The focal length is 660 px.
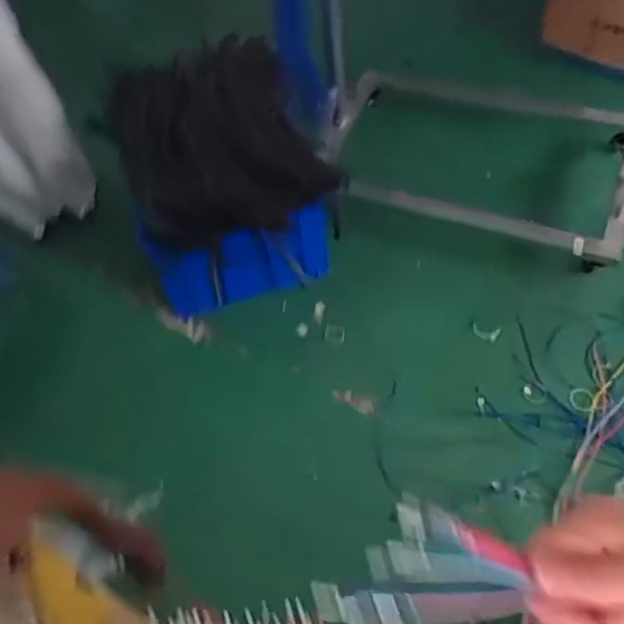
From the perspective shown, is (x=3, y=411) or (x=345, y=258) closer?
(x=3, y=411)

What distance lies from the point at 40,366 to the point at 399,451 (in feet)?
2.369

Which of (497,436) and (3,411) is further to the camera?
(497,436)

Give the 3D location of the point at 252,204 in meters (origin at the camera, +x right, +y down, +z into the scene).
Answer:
(-0.133, -0.241, 1.474)

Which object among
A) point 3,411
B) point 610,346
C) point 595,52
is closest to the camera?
point 3,411

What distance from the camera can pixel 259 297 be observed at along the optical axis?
5.280ft

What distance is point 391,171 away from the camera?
1931mm

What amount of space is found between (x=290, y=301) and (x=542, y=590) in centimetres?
132.5

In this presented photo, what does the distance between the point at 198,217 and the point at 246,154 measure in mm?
215

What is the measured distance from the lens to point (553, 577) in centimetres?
29.4

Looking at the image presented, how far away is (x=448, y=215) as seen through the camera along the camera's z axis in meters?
1.725

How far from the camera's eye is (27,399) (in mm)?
1240

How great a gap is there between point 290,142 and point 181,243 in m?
0.384

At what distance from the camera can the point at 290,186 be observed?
1.558m

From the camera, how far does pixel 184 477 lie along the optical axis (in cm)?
130.0

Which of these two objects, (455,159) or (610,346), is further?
(455,159)

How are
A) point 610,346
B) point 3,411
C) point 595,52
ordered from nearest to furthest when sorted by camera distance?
point 3,411
point 610,346
point 595,52

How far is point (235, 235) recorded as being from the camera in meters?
1.469

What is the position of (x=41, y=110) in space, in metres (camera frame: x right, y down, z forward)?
(-0.699, -0.521, 1.704)

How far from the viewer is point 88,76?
1569 mm

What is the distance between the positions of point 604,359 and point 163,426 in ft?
3.189

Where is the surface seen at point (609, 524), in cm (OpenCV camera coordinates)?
(13.5, 9.7, 30.0)

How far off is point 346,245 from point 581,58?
3.636 ft
